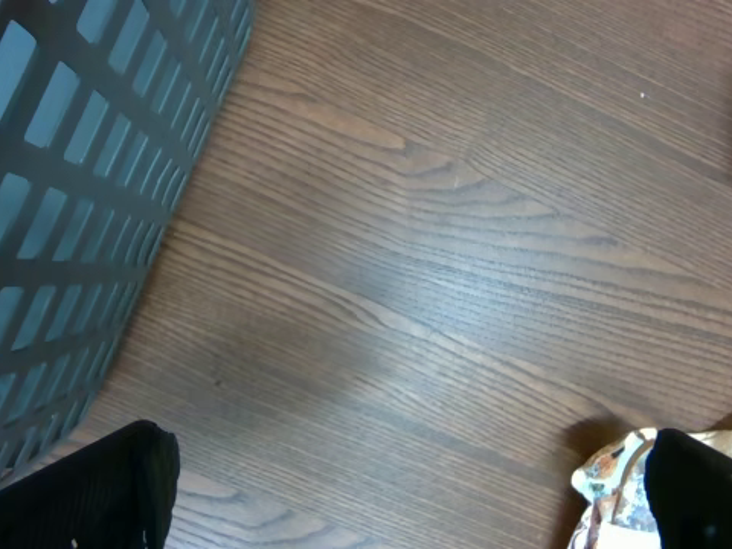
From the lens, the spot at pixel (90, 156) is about 20.1cm away.
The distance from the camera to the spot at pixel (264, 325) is 36.6cm.
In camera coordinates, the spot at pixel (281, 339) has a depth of 36.7cm.
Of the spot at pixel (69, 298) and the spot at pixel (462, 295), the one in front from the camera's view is the spot at pixel (69, 298).
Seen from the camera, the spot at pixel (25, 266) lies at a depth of 18.8cm.
